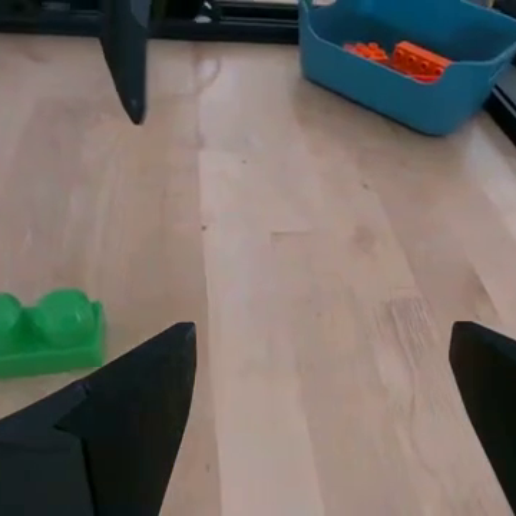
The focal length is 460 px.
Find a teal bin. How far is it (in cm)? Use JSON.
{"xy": [459, 29], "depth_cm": 47.2}
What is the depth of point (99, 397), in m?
0.068
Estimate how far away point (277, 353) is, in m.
0.263
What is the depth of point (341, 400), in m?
0.248
